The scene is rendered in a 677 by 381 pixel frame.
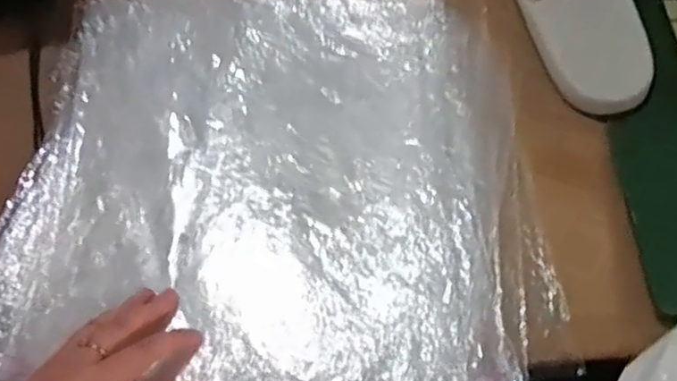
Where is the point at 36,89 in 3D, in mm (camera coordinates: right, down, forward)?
(-282, -94, 566)

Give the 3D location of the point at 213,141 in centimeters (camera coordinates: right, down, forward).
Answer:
(-10.7, -4.2, 52.1)

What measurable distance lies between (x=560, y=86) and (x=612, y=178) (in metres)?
0.100

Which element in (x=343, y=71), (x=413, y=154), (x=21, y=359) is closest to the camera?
(x=21, y=359)

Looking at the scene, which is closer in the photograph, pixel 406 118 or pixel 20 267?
pixel 20 267

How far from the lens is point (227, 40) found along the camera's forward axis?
560 mm

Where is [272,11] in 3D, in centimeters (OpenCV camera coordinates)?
(-6.3, -17.0, 58.0)

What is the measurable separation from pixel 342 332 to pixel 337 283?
0.122ft

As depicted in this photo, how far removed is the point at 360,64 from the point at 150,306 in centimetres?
27.5

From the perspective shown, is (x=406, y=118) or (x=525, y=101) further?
(x=525, y=101)

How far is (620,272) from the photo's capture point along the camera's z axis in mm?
496

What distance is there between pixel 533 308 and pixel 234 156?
0.886 ft

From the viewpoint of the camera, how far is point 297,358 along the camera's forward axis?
0.433 meters

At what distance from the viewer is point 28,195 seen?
19.19 inches

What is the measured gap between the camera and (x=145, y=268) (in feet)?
1.550

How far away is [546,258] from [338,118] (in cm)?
20.8

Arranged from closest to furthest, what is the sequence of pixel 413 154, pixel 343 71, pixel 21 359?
1. pixel 21 359
2. pixel 413 154
3. pixel 343 71

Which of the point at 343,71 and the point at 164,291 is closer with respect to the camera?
the point at 164,291

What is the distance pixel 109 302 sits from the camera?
17.94 inches

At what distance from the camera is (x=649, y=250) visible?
1.849ft

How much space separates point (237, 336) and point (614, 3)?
0.472 meters

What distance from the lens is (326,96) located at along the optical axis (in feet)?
1.789

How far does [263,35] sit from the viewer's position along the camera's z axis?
0.567 meters
